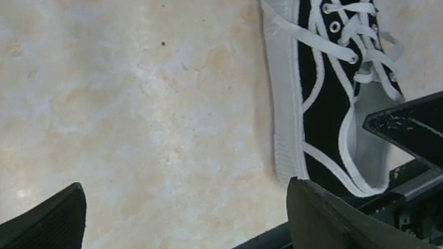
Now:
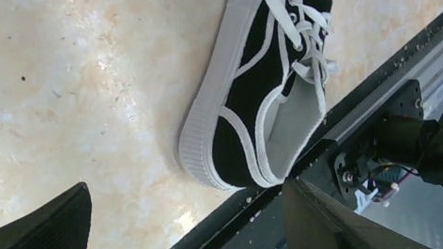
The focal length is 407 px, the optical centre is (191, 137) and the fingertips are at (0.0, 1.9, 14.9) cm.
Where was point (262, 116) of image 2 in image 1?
[344, 145]
